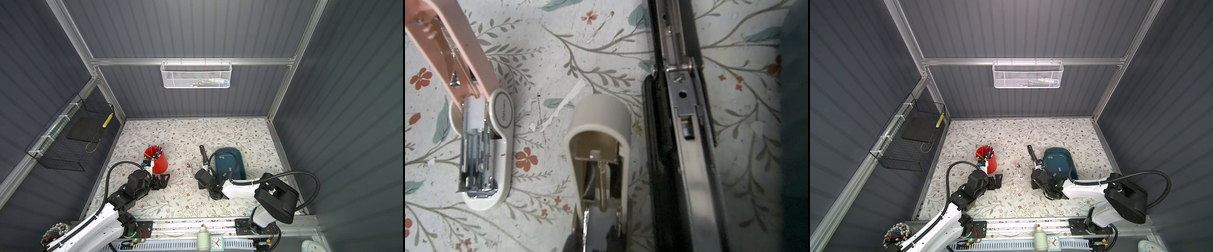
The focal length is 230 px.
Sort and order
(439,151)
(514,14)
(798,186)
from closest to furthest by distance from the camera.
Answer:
(798,186), (439,151), (514,14)

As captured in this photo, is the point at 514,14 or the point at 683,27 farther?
the point at 514,14

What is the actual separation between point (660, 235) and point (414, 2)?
0.493 feet

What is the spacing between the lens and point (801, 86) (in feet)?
0.352

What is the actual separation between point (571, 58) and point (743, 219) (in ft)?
0.440

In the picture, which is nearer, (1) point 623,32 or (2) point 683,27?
(2) point 683,27

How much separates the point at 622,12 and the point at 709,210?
0.128m

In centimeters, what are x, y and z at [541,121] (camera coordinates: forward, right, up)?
(14.5, -4.3, 0.3)

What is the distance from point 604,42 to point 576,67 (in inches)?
0.98

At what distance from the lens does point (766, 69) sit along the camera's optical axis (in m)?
0.140

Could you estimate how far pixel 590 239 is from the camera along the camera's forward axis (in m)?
0.101

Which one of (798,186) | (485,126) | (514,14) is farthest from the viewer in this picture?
(514,14)

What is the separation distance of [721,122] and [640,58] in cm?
6.1

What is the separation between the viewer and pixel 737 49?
0.474 feet

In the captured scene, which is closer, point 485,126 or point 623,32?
point 485,126

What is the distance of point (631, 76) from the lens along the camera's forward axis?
147mm

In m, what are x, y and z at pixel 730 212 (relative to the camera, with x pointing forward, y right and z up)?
(0.124, 0.065, -0.042)

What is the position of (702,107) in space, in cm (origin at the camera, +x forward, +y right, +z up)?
(10.9, 4.5, 0.8)

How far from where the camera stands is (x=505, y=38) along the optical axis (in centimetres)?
16.3

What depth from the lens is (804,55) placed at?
0.348 ft

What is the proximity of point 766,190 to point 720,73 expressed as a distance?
0.216ft

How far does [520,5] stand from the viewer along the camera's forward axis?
0.555 ft

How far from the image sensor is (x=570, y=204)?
13.1 cm
